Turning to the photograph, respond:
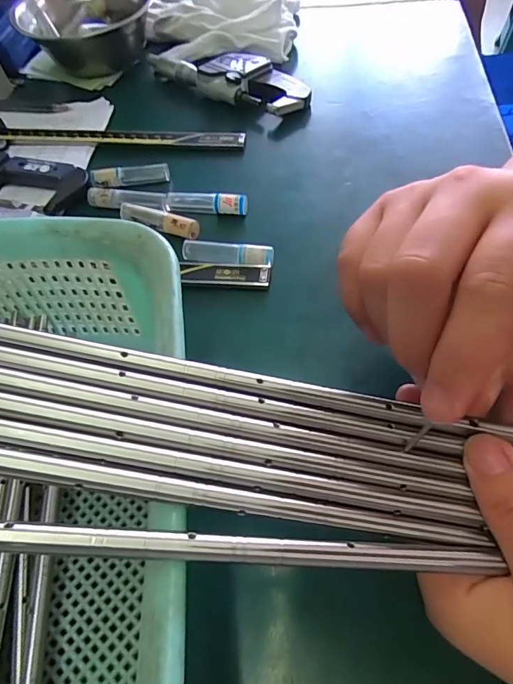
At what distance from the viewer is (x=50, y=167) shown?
332 mm

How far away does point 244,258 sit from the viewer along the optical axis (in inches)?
10.93

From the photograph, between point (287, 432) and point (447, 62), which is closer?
point (287, 432)

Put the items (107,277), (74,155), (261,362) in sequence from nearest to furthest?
(107,277) → (261,362) → (74,155)

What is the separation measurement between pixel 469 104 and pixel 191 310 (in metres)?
0.29

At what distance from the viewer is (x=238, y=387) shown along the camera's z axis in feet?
0.51

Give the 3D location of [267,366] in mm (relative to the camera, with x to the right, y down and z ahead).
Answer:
(7, 16, 277)

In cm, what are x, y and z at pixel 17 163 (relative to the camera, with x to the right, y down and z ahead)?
(-18.0, -13.5, 33.8)

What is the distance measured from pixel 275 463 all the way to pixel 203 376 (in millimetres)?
39

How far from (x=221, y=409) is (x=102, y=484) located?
44 mm

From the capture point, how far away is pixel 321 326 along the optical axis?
0.916ft

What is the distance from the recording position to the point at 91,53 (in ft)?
1.29

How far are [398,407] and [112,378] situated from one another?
0.10m

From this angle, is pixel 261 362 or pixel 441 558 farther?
pixel 261 362

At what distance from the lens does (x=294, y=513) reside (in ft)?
0.45

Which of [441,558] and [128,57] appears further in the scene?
[128,57]

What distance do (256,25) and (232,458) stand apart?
0.43 meters

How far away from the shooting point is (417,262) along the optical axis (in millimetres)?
126

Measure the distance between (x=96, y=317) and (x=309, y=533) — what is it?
0.17 metres

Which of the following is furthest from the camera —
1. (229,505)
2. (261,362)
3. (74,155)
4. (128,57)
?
(128,57)

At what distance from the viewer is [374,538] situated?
0.14 meters

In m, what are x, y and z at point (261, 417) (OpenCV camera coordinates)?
(0.002, 0.027, 0.152)

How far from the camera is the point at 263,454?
14.5cm
